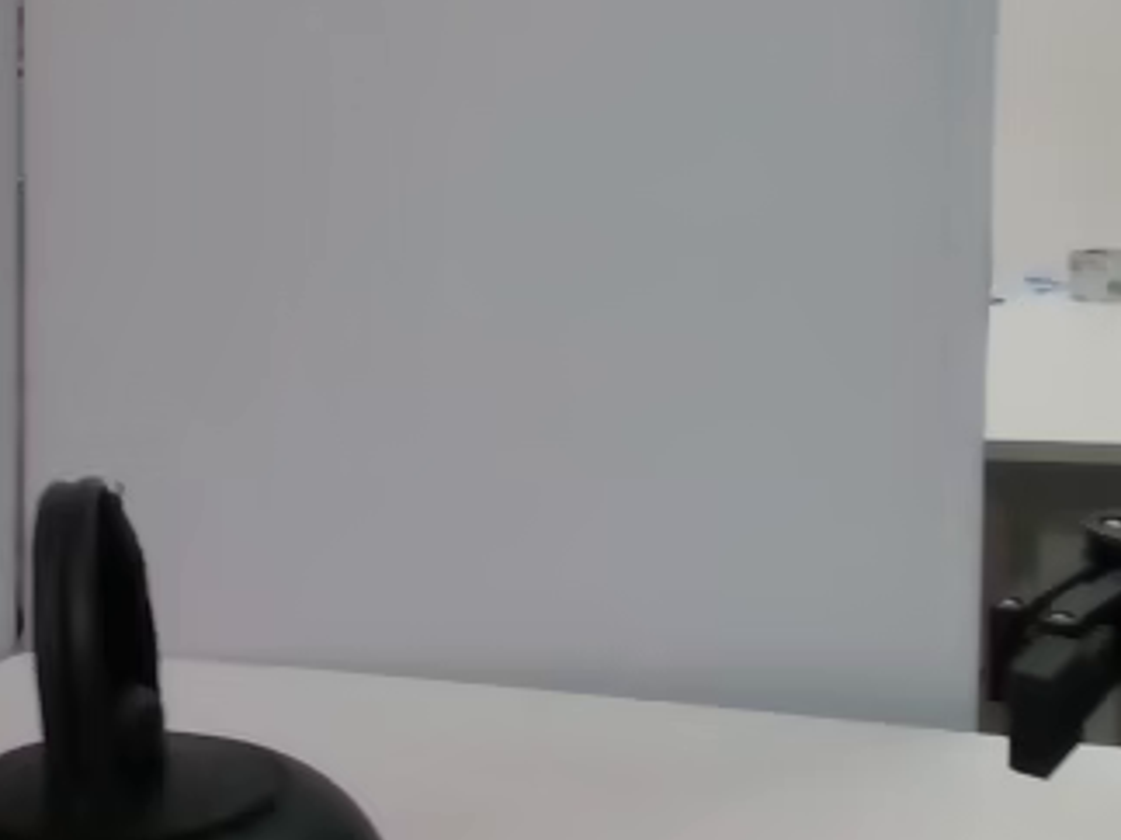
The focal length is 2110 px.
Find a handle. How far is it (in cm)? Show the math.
Pixel: (91, 574)
Edge pixels: (82, 480), (110, 819)
Span in the image = √((110 - 82)² + (819 - 480)²) = 340 px
Real span ≈ 7.4 cm
Distance from the camera = focal length · real span / span in the image = 2110 · 7.4 / 340 = 45.9 cm
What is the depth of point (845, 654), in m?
0.827
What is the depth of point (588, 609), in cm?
85.1
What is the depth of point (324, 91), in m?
0.848
